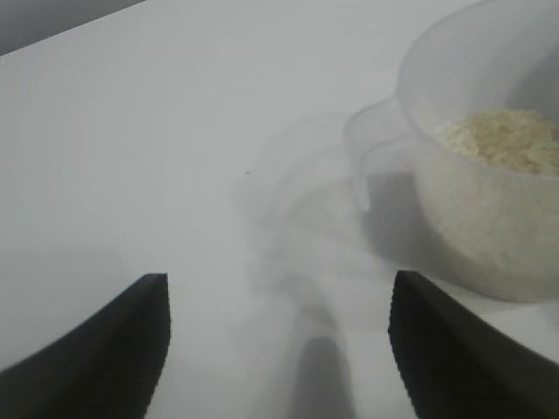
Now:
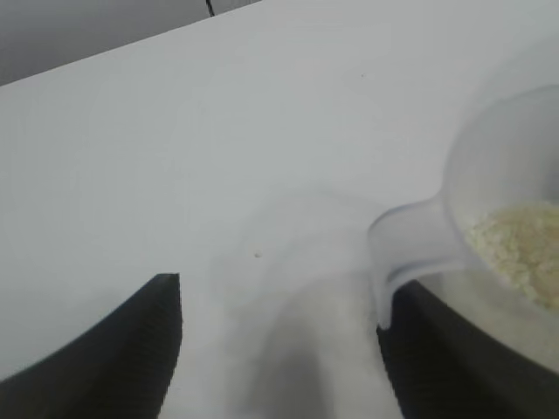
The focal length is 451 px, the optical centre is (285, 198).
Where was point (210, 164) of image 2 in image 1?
[227, 91]
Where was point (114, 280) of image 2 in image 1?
[143, 188]
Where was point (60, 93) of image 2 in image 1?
[101, 32]
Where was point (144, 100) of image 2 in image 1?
[173, 36]
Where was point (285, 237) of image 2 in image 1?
[286, 152]
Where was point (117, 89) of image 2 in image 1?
[149, 27]
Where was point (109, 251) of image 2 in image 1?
[139, 165]
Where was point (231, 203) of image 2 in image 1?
[242, 124]
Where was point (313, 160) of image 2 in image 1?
[318, 85]
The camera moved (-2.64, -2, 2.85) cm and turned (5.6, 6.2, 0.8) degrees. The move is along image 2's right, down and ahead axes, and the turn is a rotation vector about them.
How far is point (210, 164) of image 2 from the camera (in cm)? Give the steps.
Same point in image 1: (227, 91)
Lens distortion: small
Without the rotation = (227, 91) rotated by (-5.6, -6.2, -0.8) degrees = (177, 136)
Parallax in x = 177 − 210 = -33 px
Pixels from centre = 177 − 285 = -108 px
Depth = (focal length × move right − pixels from centre × move ahead) ÷ parallax = (451 × (-2.64) − (-108) × 2.85) ÷ (-33) = (-1190.64 − (-307.8)) ÷ (-33) = -882.84 ÷ (-33) = 26.8 cm
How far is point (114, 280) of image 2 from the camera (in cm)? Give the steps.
Same point in image 1: (143, 188)
Lens distortion: small
Without the rotation = (143, 188) rotated by (-5.6, -6.2, -0.8) degrees = (87, 235)
Parallax in y = 235 − 280 = -45 px
Pixels from centre = 235 − 198 = 37 px
Depth = (focal length × move down − pixels from centre × move ahead) ÷ parallax = (451 × (-2) − 37 × 2.85) ÷ (-45) = (-902 − 105.45) ÷ (-45) = -1007.45 ÷ (-45) = 22.4 cm
